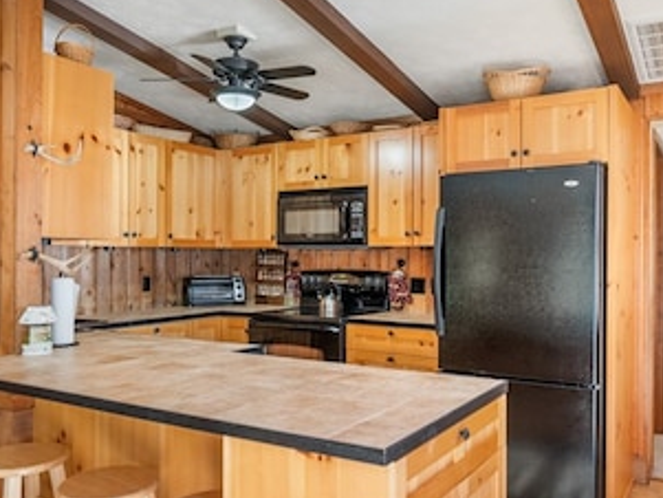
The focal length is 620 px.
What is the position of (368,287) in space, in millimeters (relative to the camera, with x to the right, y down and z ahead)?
(284, 290, 4602)

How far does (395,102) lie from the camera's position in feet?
13.7

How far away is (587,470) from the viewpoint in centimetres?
292

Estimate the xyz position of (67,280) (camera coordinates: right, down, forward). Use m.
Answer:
(-1.04, 0.13, 2.49)

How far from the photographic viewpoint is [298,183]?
4.63 meters

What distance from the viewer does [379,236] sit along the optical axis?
13.9ft

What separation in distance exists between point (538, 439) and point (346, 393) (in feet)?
5.76

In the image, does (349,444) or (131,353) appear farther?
(131,353)

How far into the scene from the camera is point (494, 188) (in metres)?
3.15

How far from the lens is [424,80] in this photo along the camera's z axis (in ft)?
12.2

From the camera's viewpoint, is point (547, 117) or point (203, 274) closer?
point (547, 117)

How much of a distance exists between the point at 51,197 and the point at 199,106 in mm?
2217

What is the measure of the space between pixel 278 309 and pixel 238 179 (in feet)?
3.58

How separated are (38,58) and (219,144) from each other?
256cm

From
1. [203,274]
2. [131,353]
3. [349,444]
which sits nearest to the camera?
[349,444]

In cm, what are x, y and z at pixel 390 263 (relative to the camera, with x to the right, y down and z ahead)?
(45, 11, 460)

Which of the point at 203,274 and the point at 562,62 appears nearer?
the point at 562,62

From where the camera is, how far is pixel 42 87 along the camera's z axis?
2.57 m

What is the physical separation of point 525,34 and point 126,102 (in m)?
2.92

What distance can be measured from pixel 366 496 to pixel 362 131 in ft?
11.2

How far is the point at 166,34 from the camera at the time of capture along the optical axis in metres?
3.52

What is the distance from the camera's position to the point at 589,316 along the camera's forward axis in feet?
9.49

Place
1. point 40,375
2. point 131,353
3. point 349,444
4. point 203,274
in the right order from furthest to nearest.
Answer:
1. point 203,274
2. point 131,353
3. point 40,375
4. point 349,444
